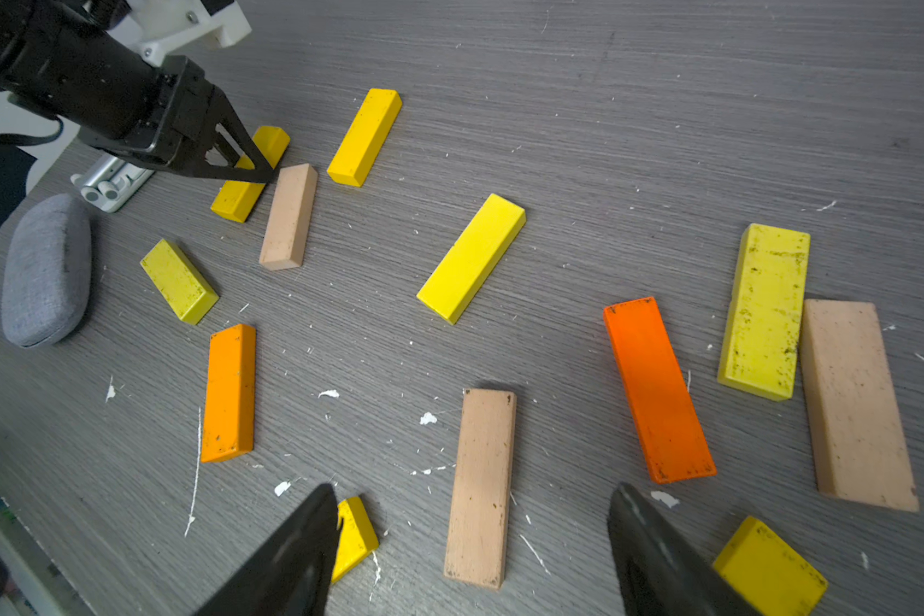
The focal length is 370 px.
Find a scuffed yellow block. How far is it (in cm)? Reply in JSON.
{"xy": [188, 293], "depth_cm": 30.9}
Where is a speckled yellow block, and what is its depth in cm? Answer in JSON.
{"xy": [239, 193], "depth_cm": 33.3}
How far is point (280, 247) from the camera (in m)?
0.298
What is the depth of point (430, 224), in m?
0.286
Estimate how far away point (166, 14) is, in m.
0.259
